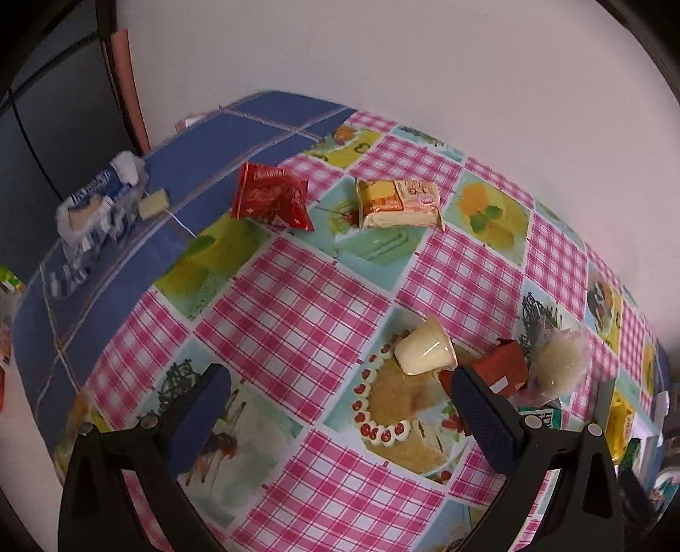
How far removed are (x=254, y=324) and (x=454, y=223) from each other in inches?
9.43

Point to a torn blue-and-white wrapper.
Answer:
(98, 208)

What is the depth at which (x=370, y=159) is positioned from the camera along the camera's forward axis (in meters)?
0.320

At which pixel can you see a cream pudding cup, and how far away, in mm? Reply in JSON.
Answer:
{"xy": [425, 350], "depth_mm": 175}

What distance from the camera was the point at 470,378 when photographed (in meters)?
0.088

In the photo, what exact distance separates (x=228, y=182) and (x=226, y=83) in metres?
0.472

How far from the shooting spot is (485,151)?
318 millimetres

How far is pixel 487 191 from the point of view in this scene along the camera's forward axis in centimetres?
30.2

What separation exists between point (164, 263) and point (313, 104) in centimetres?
39.5

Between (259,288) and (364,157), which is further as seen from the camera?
(364,157)

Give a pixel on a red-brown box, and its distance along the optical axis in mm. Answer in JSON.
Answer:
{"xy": [502, 367], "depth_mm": 177}

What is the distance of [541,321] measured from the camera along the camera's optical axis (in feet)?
0.730

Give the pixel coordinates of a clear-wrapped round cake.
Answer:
(557, 359)

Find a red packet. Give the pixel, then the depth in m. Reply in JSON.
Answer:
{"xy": [272, 197], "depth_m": 0.219}

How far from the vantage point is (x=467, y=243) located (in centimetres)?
26.4

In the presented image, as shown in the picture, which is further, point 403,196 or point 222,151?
point 222,151

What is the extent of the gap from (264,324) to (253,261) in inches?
2.49

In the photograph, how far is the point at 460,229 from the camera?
0.898 ft

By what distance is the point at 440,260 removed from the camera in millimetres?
251

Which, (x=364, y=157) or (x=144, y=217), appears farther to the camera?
(x=364, y=157)

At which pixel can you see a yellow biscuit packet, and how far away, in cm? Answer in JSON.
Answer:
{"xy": [397, 204], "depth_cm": 23.3}

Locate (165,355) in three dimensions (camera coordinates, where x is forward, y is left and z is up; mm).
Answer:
(181, 147, -54)

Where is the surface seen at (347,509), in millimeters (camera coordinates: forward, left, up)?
(142, -7, -161)
